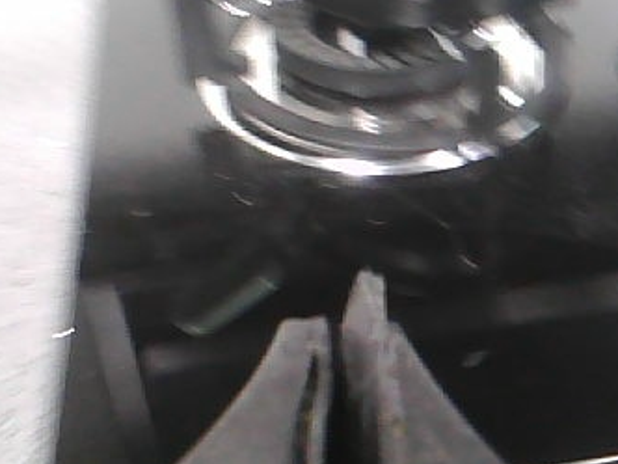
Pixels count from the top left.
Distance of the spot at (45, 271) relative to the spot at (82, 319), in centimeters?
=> 3.8 cm
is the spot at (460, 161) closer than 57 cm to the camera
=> Yes
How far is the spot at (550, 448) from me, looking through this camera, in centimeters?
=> 29.6 cm
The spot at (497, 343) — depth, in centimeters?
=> 32.8 cm
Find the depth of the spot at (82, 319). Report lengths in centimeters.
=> 35.4 cm
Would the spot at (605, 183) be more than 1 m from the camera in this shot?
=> No
